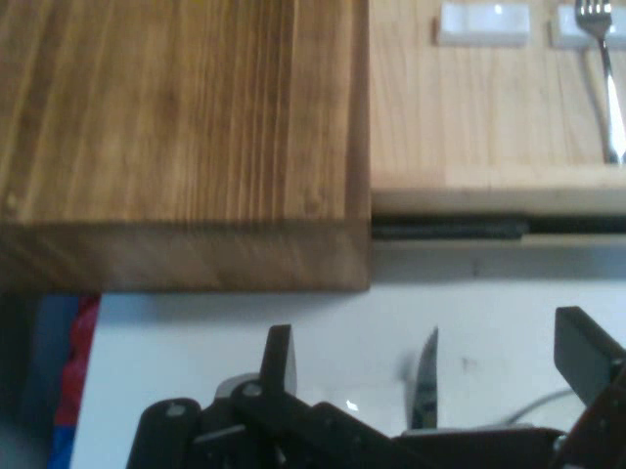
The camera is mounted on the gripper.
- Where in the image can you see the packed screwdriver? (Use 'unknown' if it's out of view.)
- unknown
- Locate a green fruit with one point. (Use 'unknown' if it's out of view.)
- unknown
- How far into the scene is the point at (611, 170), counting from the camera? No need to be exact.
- around 347 mm
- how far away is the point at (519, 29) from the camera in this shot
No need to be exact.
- around 484 mm
